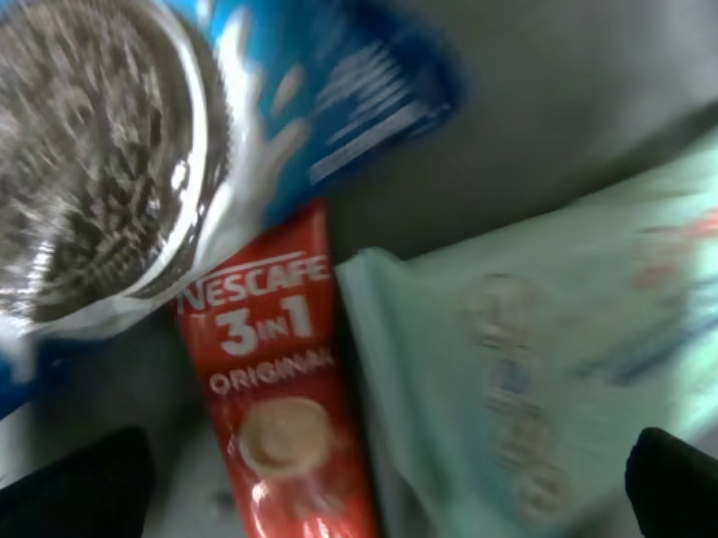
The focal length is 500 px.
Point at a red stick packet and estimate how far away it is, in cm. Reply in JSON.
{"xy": [254, 310], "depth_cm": 9.6}
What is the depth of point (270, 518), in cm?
10.2
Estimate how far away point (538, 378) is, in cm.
10.4
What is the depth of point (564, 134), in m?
0.126
